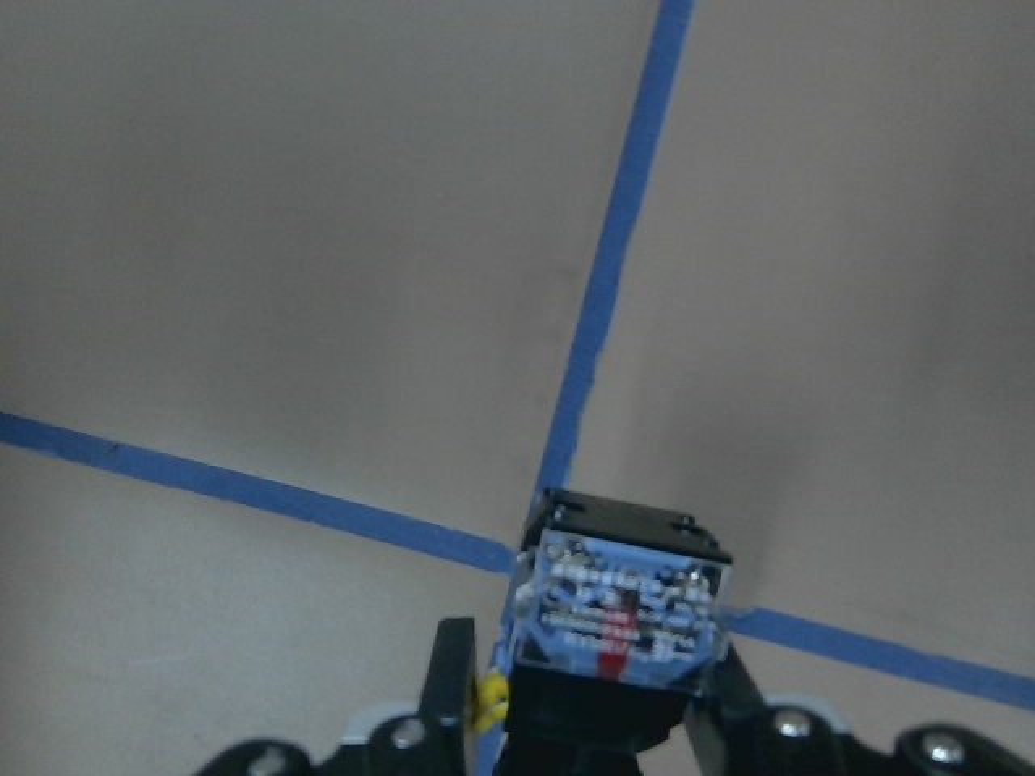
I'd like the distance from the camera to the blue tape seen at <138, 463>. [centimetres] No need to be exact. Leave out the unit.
24
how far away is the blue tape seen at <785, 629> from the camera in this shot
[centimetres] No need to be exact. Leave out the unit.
23
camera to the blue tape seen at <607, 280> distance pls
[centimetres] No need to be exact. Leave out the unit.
23
